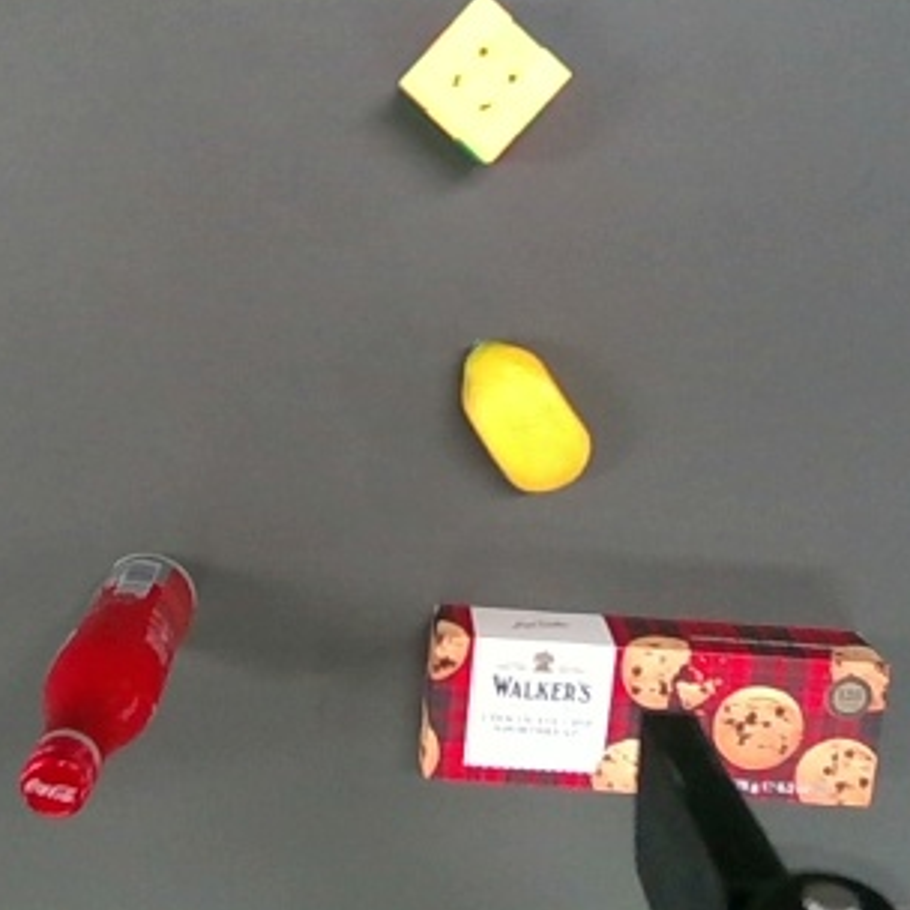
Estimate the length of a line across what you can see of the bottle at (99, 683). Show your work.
Real span: about 5.0 cm
Opposite edges: (56, 661), (155, 711)
Apparent span = sqrt((155 - 56)^2 + (711 - 661)^2) = 111 px
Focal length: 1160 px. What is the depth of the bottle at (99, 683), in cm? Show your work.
Depth = focal length * real span / apparent span = 1160 * 5.0 / 111 = 52.3 cm
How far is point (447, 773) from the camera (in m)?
0.615
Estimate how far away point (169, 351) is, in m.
0.612
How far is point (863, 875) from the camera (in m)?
0.669
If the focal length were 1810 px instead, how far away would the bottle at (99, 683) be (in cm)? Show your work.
Depth = focal length * real span / apparent span = 1810 * 5.0 / 111 = 81.5 cm
